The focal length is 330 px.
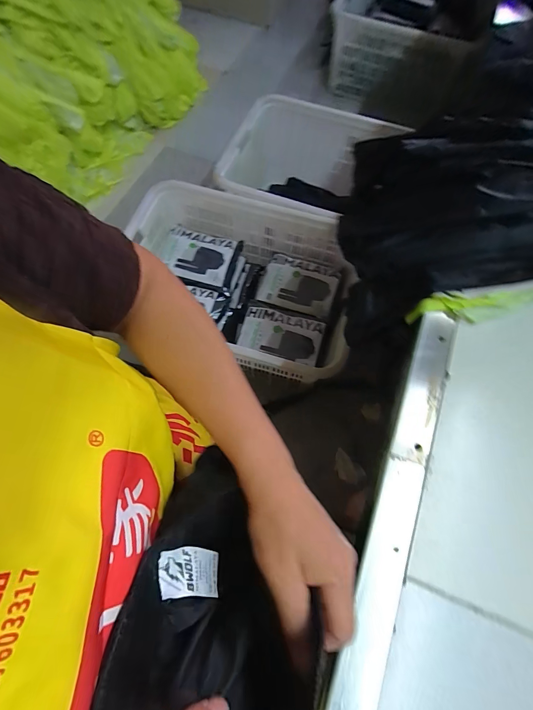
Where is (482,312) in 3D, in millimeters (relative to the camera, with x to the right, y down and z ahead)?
(344, -68, 521)

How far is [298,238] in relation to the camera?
4.200ft

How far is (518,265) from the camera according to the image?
531mm

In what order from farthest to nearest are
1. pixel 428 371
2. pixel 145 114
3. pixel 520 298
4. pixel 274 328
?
1. pixel 145 114
2. pixel 274 328
3. pixel 520 298
4. pixel 428 371

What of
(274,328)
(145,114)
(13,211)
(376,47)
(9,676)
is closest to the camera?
(9,676)

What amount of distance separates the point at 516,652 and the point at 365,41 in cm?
278.4

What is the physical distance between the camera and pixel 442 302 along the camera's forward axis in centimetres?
52.7

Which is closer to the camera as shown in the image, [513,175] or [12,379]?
[12,379]

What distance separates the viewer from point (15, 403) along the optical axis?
0.473ft

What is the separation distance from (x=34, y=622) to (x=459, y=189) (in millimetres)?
736

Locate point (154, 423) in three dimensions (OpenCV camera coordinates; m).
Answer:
(-0.081, 0.050, 0.238)

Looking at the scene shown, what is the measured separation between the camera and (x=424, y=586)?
379mm

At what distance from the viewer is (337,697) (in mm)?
337

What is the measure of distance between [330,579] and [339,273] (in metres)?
1.15

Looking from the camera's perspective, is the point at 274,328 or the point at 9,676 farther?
the point at 274,328

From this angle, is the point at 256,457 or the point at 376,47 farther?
the point at 376,47

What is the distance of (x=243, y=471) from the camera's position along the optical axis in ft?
0.81

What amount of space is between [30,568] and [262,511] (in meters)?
0.14

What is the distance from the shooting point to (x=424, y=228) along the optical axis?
1.792ft

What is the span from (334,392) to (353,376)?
0.10 meters

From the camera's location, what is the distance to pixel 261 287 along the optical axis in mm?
1238

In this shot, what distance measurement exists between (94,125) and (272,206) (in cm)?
103.0

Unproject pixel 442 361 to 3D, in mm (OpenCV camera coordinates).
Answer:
(263, 10, 491)
